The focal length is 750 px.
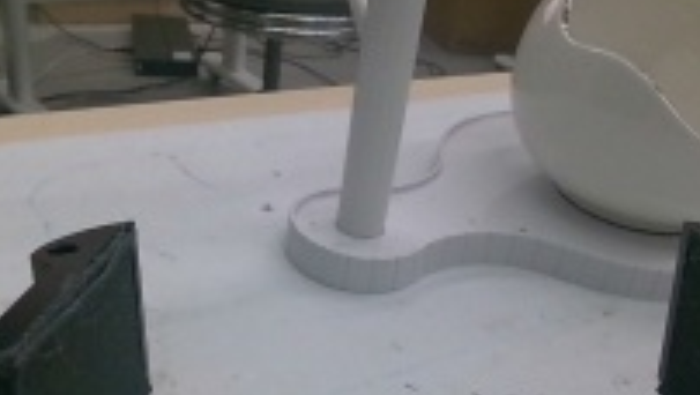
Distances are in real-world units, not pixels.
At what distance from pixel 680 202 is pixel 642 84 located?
0.054m

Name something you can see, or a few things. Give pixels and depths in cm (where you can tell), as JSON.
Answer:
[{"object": "post", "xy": [393, 39], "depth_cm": 26.9}, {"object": "bowl", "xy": [670, 98]}]

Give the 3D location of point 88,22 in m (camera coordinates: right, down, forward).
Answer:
(-0.849, -0.563, 2.478)

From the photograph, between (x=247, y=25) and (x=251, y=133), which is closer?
(x=251, y=133)

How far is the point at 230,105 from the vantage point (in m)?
0.436

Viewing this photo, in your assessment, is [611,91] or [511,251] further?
[511,251]

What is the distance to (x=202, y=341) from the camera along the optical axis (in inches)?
10.01

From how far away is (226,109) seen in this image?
43.3 cm

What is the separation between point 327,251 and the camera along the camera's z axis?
11.46 inches

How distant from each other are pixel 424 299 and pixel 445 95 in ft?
0.785

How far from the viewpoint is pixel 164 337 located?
0.253 m

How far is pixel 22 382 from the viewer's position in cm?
6.7

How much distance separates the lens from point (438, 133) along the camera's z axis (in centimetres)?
41.4

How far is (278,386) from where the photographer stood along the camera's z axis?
0.240 m

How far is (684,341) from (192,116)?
1.134ft

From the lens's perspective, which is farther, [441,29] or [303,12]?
[441,29]

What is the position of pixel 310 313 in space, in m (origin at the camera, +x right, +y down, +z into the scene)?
(-0.015, 0.043, 0.277)

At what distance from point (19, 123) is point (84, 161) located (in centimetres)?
5.4
